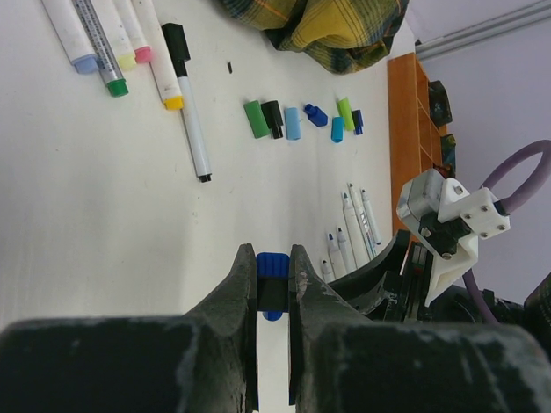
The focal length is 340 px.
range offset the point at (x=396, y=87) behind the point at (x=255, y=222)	12.3 in
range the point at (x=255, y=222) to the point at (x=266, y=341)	3.9 in
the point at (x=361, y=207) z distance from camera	17.4 in
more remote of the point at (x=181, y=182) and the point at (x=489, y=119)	the point at (x=489, y=119)
